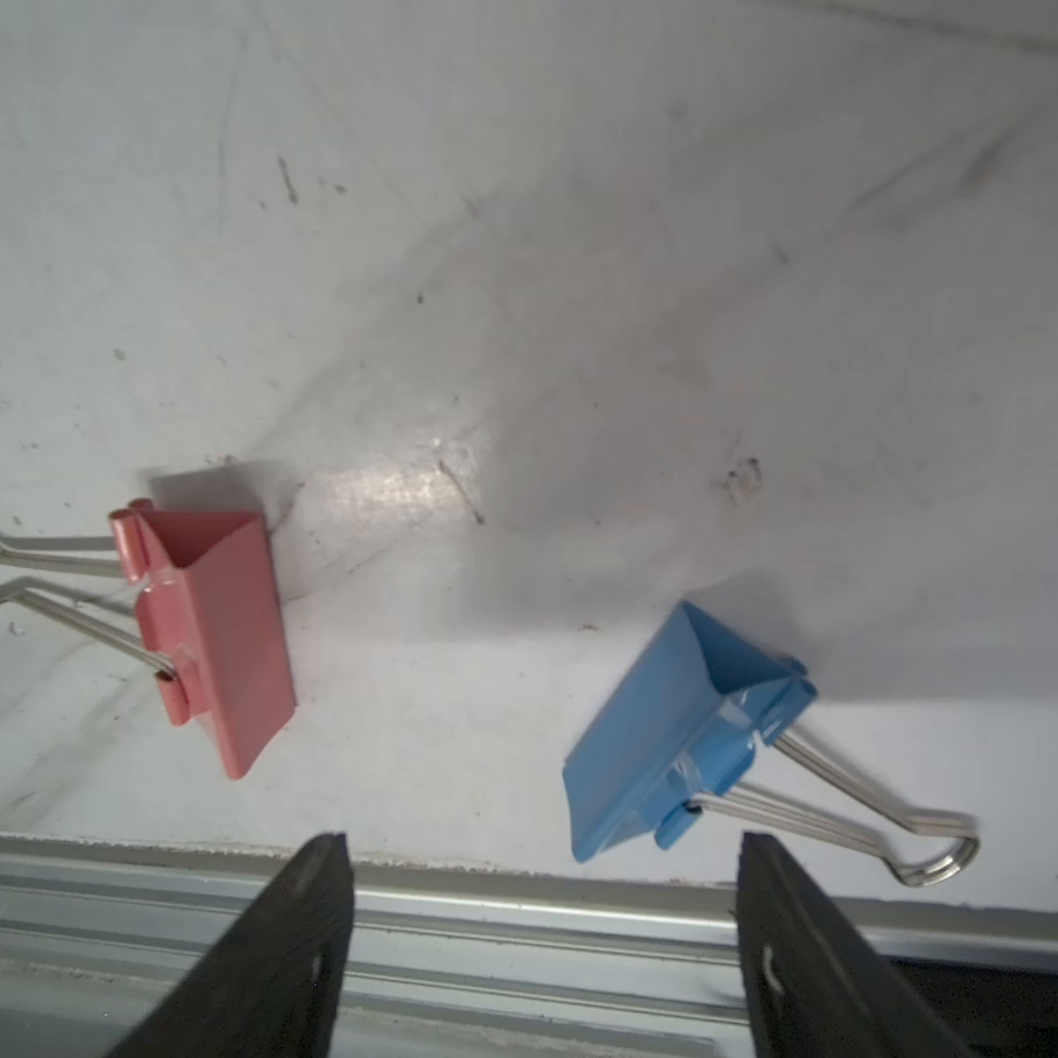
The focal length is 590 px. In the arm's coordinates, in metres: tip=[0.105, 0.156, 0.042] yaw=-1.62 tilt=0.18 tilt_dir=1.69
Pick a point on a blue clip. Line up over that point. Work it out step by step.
Blue clip: at (672, 733)
Spot straight below the gripper: (575, 721)
Offset right in the image: about 0.018 m
Offset up in the image: about 0.013 m, after correcting for the viewing angle (in raw pixels, the point is below the landing spot)
Image right, in the arm's axes = (cos(yaw), sin(yaw)) = (cos(-1.62), sin(-1.62)) = (-0.049, -0.999)
Image up, in the arm's axes = (-sin(yaw), cos(yaw)) = (0.999, -0.049)
Move = offset right * image right + offset up * image up = 0.018 * (-0.049, -0.999) + 0.013 * (0.999, -0.049) = (0.012, -0.019) m
New position = tip + move = (0.105, 0.156) + (0.012, -0.019) = (0.117, 0.137) m
Distance to move = sqrt(0.012^2 + (-0.019)^2) = 0.022 m
Lined up already (within 0.02 m)? 0.022 >= 0.02, so no
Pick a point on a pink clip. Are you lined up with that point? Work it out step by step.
Pink clip: at (213, 622)
Spot straight below the gripper: (575, 721)
Offset right in the image: about -0.064 m
Offset up in the image: about 0.025 m
Image right, in the arm's axes = (cos(yaw), sin(yaw)) = (cos(-1.62), sin(-1.62)) = (-0.049, -0.999)
Image up, in the arm's axes = (-sin(yaw), cos(yaw)) = (0.999, -0.049)
Move = offset right * image right + offset up * image up = -0.064 * (-0.049, -0.999) + 0.025 * (0.999, -0.049) = (0.028, 0.063) m
New position = tip + move = (0.105, 0.156) + (0.028, 0.063) = (0.133, 0.219) m
Distance to move = sqrt(0.028^2 + 0.063^2) = 0.069 m
Lined up (within 0.02 m)? 0.069 >= 0.02, so no
